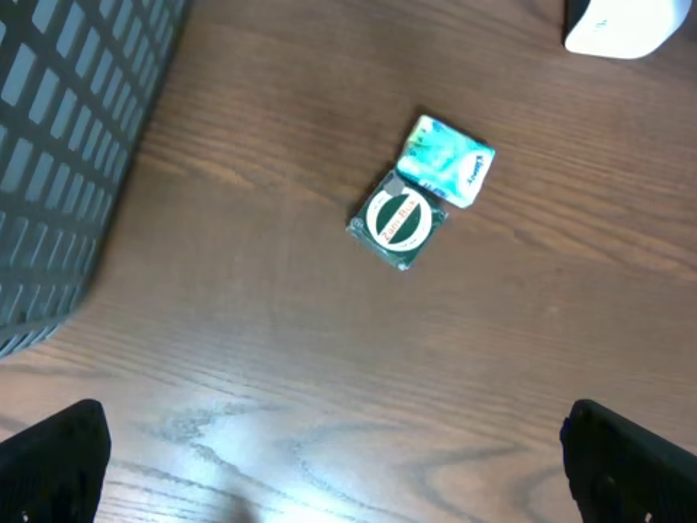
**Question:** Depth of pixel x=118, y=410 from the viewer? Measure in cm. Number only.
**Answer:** 38.8

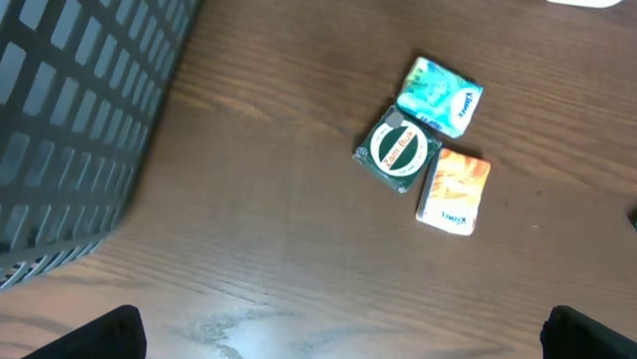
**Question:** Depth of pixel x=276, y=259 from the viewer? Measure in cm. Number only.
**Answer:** 41.1

